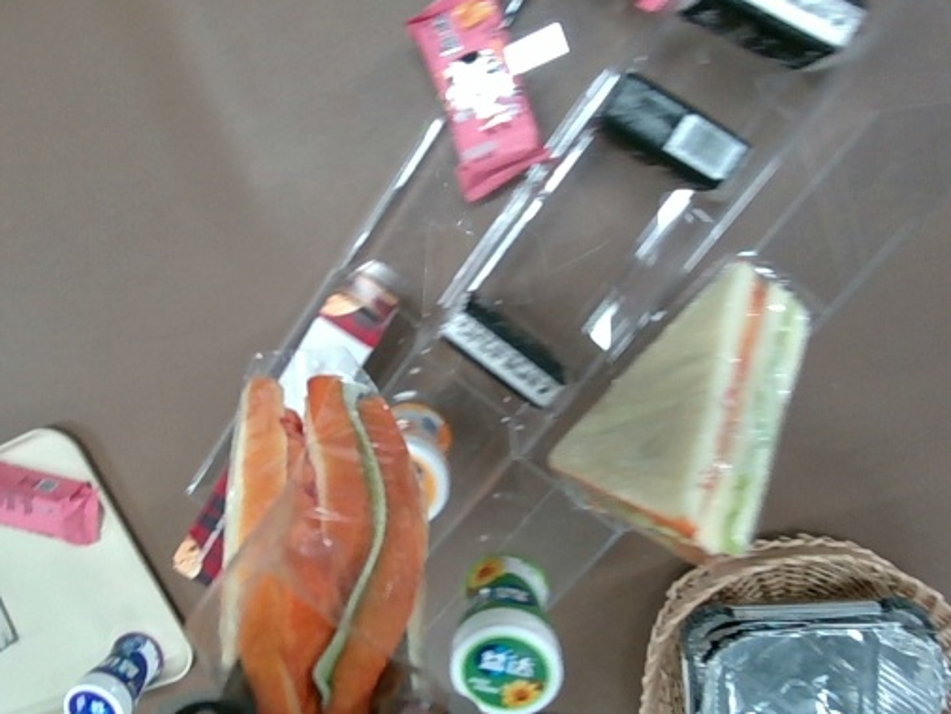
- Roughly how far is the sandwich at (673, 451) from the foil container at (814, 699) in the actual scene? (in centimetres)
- approximately 34.8 cm
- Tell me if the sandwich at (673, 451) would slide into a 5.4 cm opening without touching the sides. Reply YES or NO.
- NO
